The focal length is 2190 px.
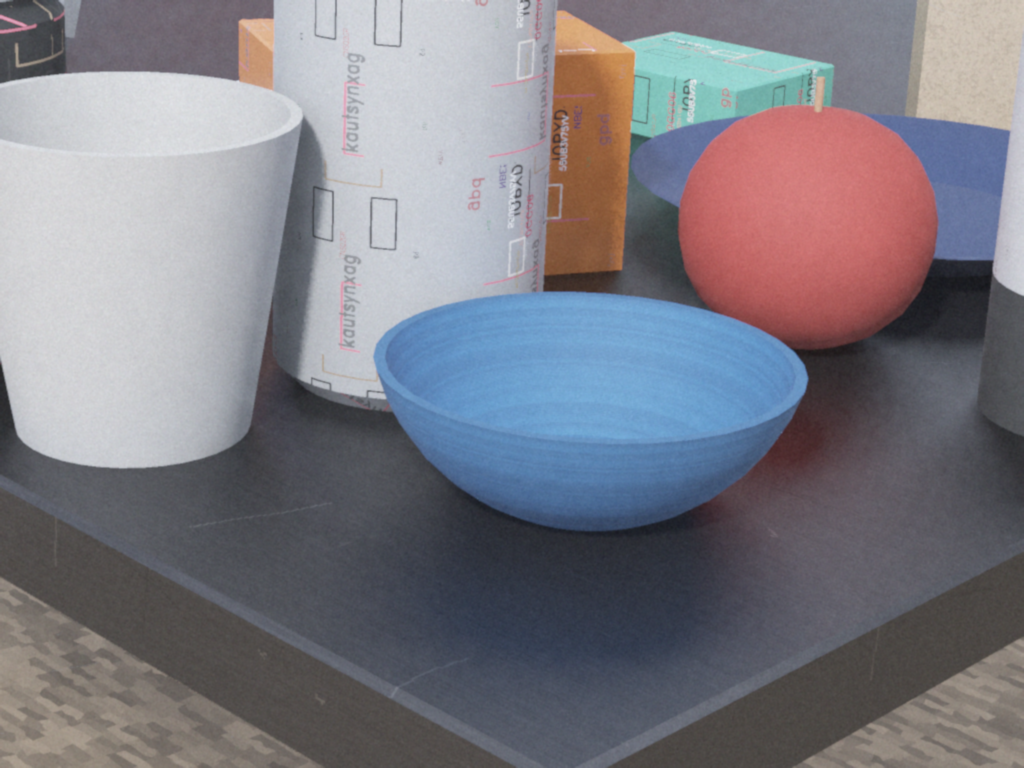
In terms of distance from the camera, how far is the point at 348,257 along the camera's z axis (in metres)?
0.596

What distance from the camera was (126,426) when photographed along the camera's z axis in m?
0.564

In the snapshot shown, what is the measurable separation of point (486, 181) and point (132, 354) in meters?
0.107

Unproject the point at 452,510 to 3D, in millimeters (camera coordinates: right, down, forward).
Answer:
(-15, 32, 554)

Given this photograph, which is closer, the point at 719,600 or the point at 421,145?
the point at 719,600

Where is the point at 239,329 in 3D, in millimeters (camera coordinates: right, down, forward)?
(-71, -14, 569)

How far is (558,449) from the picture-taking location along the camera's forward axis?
507 millimetres

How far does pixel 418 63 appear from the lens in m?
0.574

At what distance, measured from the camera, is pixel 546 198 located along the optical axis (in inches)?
24.46

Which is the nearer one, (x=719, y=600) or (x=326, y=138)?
(x=719, y=600)

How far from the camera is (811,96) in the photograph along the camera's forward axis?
92.5 cm

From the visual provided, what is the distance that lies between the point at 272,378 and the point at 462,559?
130 millimetres

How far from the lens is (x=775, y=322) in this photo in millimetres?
654

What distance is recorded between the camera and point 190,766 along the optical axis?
1746 millimetres

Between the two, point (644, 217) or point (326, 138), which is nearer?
point (326, 138)

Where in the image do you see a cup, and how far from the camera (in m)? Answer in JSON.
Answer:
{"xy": [138, 260], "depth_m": 0.542}

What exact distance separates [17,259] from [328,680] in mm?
144

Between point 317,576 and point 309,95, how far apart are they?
0.143 metres
